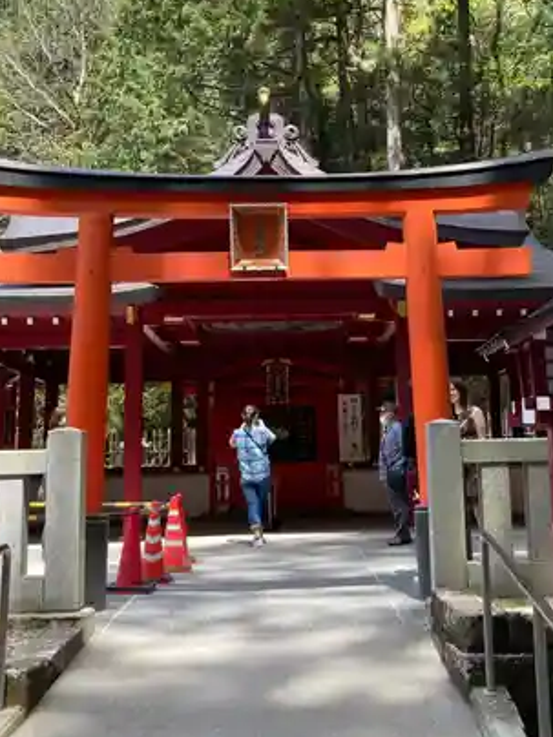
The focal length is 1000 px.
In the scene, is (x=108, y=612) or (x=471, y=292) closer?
(x=108, y=612)

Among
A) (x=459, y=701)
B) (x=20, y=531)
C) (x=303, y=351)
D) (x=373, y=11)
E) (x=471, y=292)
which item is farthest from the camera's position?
(x=373, y=11)

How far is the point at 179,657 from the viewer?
20.5 feet

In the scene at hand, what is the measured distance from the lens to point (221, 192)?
9803 millimetres

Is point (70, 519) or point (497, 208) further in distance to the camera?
point (497, 208)

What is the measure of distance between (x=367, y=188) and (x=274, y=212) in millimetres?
945

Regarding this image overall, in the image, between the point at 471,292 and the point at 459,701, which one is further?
the point at 471,292

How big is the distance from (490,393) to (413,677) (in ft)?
38.0

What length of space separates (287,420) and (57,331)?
14.2 ft

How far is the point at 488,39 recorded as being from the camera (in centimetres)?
2820

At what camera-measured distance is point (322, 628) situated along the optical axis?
6.73m

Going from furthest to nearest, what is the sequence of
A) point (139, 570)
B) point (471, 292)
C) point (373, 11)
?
1. point (373, 11)
2. point (471, 292)
3. point (139, 570)

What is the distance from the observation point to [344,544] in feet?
38.4

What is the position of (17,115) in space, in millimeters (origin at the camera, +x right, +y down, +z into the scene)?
(-7058, -6910, 27618)

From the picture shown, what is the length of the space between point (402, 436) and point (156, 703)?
521 cm

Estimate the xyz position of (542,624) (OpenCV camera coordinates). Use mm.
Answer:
(1109, 1065, 4181)

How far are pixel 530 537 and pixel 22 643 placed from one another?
3110 mm

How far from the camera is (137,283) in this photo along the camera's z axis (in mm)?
11154

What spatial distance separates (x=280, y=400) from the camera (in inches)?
627

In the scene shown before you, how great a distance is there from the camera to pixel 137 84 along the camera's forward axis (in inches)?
923

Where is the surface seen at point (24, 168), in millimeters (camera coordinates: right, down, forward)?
(-2336, -1863, 9436)

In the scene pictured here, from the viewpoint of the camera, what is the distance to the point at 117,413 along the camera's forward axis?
25730 mm

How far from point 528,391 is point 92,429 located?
16.0 ft
